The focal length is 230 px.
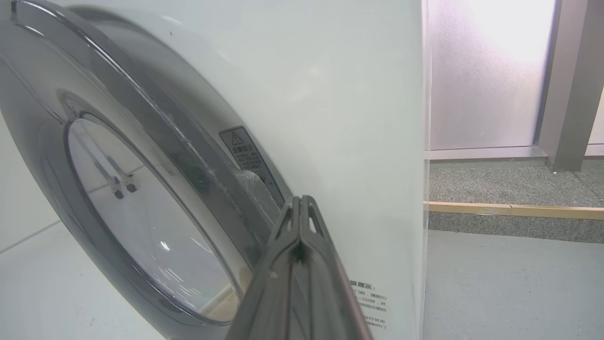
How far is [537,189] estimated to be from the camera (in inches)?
29.09

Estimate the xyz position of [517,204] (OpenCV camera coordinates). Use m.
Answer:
(0.697, 0.111, 0.709)

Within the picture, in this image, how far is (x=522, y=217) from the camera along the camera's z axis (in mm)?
705

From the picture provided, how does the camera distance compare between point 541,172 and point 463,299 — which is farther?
point 541,172

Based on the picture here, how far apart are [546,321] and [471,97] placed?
737 mm

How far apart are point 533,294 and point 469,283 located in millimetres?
147

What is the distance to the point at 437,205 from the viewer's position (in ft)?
2.649

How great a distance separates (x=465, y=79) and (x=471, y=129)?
20.3cm

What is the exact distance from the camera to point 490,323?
0.541 m

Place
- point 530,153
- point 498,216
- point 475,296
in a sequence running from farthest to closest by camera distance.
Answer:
point 530,153 > point 498,216 > point 475,296

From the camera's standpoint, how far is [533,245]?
2.263 ft

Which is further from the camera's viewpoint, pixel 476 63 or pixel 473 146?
pixel 473 146

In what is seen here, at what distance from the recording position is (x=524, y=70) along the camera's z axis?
75.8cm

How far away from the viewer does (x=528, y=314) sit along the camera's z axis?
532mm

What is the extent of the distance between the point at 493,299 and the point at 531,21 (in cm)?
86.2

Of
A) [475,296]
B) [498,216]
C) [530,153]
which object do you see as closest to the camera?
[475,296]

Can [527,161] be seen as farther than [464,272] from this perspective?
Yes

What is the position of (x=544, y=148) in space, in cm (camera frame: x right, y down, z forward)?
(92.5, -8.1, 82.3)

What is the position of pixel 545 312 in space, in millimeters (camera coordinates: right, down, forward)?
(607, 350, 524)

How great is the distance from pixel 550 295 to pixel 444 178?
0.468 m

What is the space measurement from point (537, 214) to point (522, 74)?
48.2cm

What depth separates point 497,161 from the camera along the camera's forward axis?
2.969ft

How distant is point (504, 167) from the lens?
88.1cm
